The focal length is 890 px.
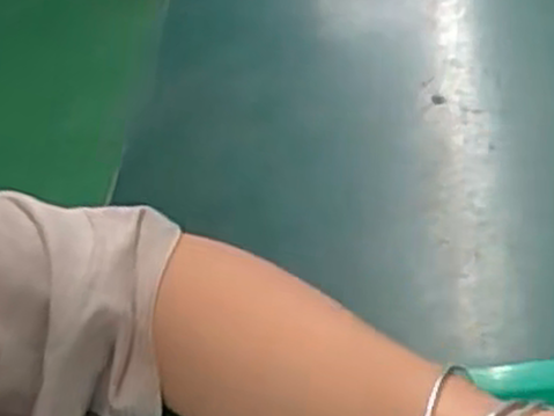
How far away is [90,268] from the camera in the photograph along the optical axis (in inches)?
13.13

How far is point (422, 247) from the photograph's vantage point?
17.42 inches

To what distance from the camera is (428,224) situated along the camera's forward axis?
451 millimetres

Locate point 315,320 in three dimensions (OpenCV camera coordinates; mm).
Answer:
(14, 39, 313)

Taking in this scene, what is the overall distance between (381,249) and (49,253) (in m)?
0.178

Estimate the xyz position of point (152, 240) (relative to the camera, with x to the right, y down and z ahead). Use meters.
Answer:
(-0.048, 0.012, 0.360)

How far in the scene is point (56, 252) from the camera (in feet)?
1.089

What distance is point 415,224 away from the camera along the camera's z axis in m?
0.454

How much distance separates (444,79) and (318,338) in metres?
0.260

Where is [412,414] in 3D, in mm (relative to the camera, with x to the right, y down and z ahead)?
(40, 60, 262)

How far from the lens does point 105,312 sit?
1.071ft

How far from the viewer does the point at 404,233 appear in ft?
1.484

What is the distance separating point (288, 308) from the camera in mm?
323

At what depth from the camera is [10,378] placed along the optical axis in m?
0.326
